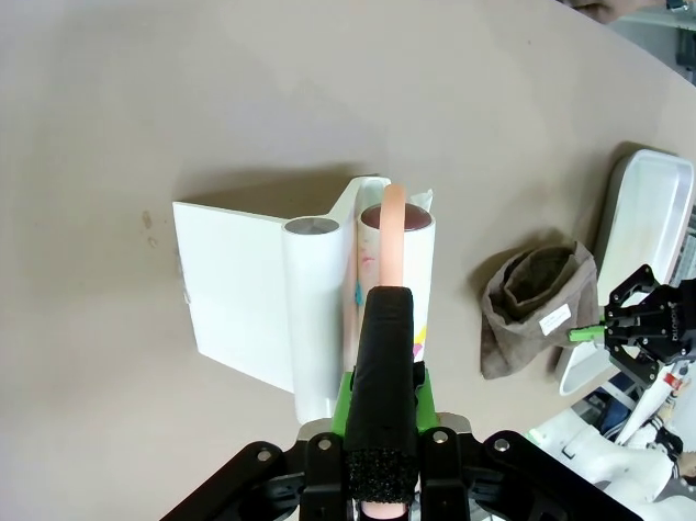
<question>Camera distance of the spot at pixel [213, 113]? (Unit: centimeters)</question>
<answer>Approximately 19.9 centimeters.</answer>
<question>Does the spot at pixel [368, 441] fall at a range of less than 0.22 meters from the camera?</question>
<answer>yes</answer>
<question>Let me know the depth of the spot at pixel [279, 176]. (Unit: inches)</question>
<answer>Maybe 9.1 inches.</answer>
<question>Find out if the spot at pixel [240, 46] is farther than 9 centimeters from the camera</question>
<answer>yes</answer>
